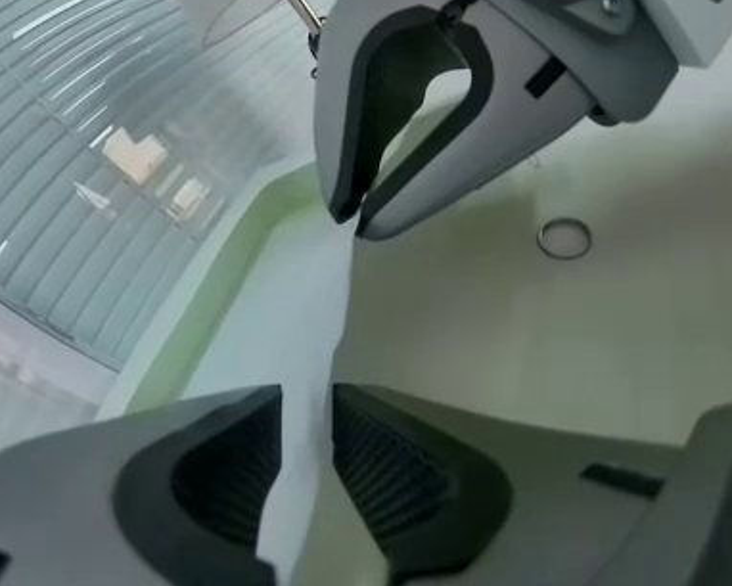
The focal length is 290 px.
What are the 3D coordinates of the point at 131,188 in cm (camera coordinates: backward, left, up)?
(-18.5, 19.9, 8.5)

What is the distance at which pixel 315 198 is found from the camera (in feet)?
0.73

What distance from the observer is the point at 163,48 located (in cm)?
18.2

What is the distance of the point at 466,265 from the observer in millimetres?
149

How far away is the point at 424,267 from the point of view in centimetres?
15.8

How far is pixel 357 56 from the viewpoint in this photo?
0.08 meters

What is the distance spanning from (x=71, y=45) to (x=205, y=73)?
143 mm

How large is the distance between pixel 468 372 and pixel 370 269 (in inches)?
3.14

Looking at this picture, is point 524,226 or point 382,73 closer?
point 382,73

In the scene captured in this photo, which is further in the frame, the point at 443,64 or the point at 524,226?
the point at 524,226

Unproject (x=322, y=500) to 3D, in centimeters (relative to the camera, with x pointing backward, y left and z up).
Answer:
(-11.2, 1.5, -8.9)

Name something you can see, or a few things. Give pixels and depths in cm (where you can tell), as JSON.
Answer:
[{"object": "sheet", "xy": [303, 332], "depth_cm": 16.7}, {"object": "small ring", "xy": [566, 238]}]

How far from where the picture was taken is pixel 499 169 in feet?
0.28

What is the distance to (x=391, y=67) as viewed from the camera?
0.310ft

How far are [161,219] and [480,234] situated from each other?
0.25 m

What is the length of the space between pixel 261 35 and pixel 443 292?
0.41 metres

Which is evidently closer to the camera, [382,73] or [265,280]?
[382,73]

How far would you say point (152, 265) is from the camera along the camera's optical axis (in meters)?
0.21
